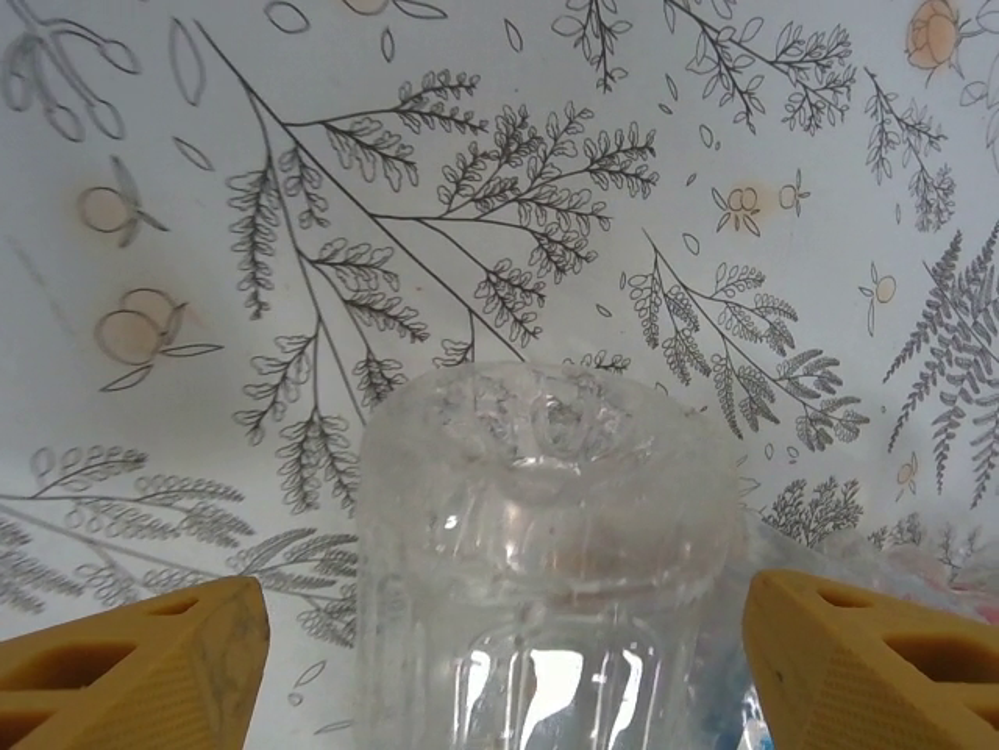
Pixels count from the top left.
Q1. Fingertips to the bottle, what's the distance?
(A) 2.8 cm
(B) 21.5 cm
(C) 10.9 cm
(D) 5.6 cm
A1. A

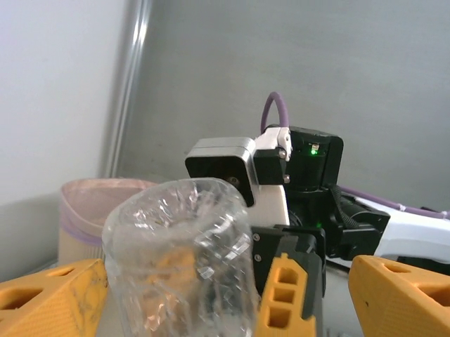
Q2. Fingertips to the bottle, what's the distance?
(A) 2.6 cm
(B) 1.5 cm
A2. A

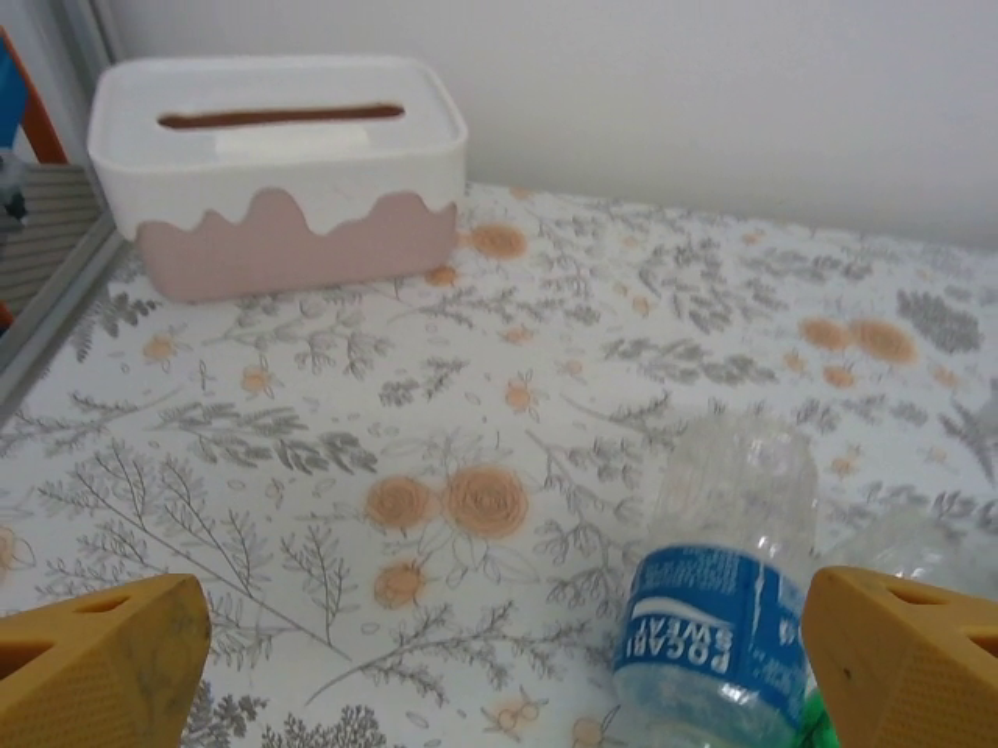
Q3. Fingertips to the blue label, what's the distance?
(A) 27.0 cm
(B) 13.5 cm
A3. B

